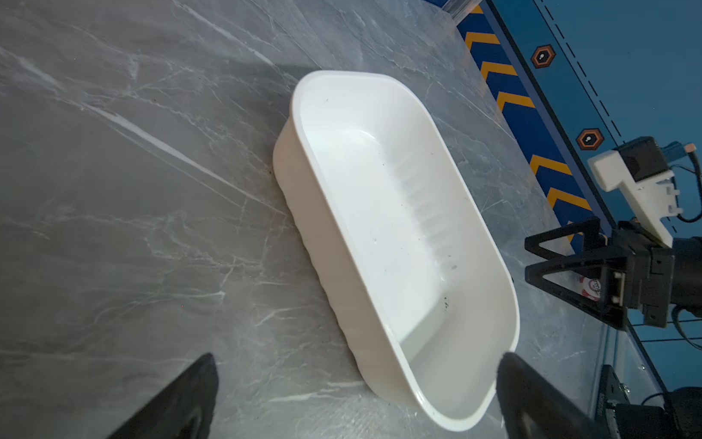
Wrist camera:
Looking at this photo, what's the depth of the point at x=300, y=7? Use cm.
Around 32.5 centimetres
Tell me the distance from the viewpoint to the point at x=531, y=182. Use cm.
Around 58.0 centimetres
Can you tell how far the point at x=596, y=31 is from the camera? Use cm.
Around 54.3 centimetres
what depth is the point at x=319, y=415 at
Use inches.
Around 7.6 inches
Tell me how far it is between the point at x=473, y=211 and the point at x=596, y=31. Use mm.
Around 574 millimetres
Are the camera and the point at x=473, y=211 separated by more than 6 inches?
Yes
